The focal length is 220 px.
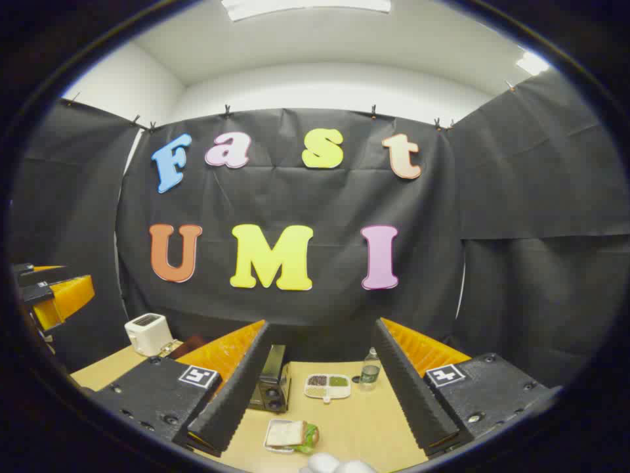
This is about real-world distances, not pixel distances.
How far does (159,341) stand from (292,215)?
89.2 cm

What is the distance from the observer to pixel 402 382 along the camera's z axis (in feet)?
0.237

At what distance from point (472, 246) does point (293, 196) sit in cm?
86.6

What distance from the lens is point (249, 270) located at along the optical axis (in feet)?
2.764

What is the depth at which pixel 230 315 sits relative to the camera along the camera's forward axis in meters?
0.809

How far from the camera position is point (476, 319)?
65.8cm

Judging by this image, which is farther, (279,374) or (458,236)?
(458,236)

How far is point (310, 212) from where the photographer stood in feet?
2.891

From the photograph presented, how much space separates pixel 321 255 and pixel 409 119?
1004 millimetres

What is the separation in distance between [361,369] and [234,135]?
1.361m

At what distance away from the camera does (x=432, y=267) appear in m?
0.845

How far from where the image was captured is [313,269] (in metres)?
0.849

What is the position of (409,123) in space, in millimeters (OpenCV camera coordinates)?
(534, -737, 941)

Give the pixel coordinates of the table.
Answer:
(358, 427)

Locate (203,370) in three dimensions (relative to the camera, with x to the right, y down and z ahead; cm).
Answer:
(-5.0, 6.7, 6.4)

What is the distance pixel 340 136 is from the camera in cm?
91.4

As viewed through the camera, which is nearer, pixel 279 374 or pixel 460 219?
pixel 279 374

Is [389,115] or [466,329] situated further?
[389,115]

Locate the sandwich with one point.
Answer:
[290, 434]
